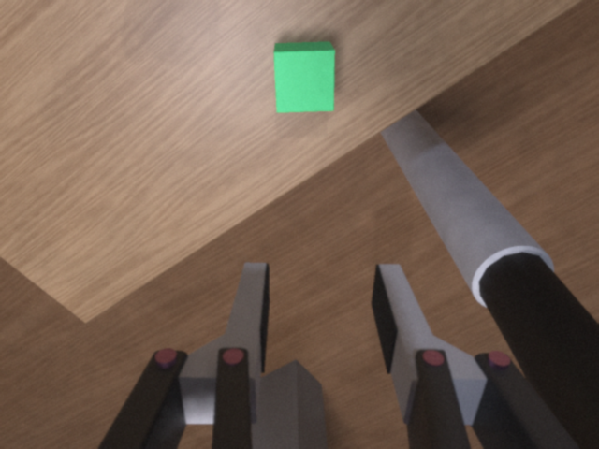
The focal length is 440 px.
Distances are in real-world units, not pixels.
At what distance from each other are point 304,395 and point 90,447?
0.893 metres

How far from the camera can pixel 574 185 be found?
114.8cm

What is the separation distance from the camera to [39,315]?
1319 millimetres

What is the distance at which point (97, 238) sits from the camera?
0.474 metres

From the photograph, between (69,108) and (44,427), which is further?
(44,427)

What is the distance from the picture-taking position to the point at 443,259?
1255 millimetres

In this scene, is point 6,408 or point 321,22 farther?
point 6,408

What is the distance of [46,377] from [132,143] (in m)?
1.354

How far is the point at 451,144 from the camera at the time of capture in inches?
42.65

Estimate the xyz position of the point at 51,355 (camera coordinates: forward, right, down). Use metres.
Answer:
(1.402, -0.785, 0.415)

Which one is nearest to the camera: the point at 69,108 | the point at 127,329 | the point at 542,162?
the point at 69,108

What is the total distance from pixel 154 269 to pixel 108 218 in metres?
0.077

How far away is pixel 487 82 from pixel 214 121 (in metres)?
0.815

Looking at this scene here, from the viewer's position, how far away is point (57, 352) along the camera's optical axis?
4.575 feet

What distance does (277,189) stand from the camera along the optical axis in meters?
0.451

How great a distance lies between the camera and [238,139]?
0.424m

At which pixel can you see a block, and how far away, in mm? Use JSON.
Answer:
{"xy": [304, 77], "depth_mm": 350}

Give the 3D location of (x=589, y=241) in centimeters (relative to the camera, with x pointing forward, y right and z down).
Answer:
(123.8, 80.8, 4.8)
